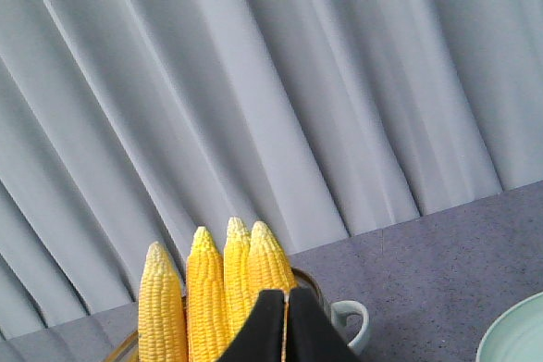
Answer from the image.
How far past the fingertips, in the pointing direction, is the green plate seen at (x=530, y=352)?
Around 23.5 centimetres forward.
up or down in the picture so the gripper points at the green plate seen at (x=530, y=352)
Direction: down.
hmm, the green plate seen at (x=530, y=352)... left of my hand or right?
Looks like right.
